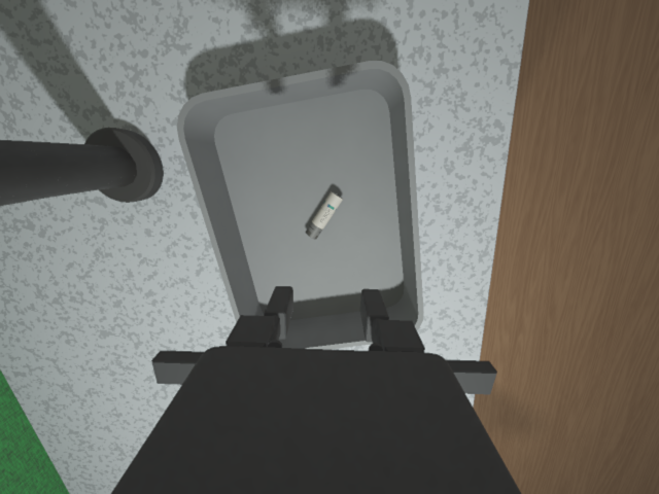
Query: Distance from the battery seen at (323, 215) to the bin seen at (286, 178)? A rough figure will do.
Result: 7 centimetres
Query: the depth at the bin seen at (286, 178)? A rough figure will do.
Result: 34 centimetres
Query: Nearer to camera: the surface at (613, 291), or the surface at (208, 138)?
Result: the surface at (208, 138)
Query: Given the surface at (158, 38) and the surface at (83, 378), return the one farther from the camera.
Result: the surface at (83, 378)
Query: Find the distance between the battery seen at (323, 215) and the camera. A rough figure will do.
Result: 34 centimetres
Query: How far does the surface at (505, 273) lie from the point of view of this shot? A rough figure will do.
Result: 110 centimetres
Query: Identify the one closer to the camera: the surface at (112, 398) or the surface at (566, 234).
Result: the surface at (112, 398)
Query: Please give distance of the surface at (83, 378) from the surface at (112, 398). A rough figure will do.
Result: 6 centimetres
